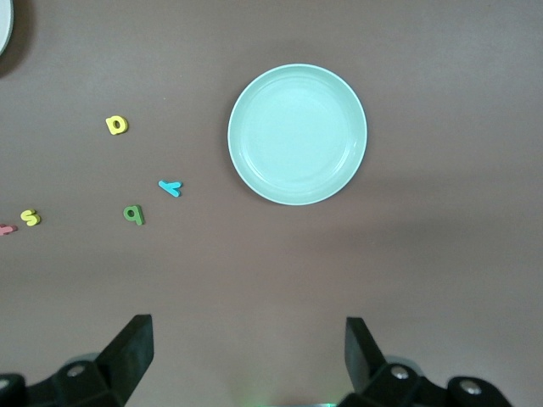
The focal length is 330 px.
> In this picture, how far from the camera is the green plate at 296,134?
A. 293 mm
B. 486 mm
B
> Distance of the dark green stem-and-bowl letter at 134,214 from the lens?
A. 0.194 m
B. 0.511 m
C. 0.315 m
B
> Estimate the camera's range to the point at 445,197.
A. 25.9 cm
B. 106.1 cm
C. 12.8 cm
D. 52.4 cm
D
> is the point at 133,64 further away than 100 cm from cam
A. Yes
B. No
B
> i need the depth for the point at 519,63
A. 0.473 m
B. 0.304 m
A
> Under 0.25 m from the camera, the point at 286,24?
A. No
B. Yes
A
